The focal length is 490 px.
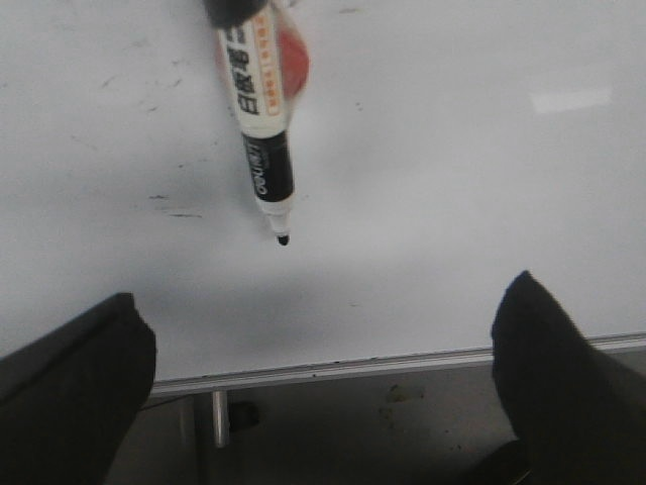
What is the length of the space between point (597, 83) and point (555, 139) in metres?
0.025

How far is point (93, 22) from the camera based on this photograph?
16.1 cm

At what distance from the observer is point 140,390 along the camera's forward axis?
9.6cm

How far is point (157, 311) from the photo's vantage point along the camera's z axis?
0.909 feet

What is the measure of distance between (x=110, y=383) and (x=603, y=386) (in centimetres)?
7.8

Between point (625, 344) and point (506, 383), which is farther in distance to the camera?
point (625, 344)

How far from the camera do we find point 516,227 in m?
0.223

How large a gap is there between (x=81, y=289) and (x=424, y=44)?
211 mm

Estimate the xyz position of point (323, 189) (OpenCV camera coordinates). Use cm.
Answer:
(0.0, -1.3, 20.9)

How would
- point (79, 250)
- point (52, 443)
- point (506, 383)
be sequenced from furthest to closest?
point (79, 250) > point (506, 383) > point (52, 443)

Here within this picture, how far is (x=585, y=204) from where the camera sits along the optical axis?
0.212 meters

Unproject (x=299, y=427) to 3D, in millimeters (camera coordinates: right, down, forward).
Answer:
(-48, 409, 981)

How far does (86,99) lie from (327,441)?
922 millimetres

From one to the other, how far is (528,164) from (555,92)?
32 millimetres

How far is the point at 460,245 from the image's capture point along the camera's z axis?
0.762 ft

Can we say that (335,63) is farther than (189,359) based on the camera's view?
No

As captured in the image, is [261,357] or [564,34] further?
[261,357]

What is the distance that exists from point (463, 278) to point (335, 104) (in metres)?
0.120

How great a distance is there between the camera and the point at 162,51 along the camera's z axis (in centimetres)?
16.7

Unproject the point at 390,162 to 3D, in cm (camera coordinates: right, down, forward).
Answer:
(2.7, -2.3, 19.8)

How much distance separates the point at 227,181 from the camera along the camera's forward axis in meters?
0.207

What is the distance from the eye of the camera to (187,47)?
167 mm

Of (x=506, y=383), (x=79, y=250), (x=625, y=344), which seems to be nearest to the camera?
(x=506, y=383)
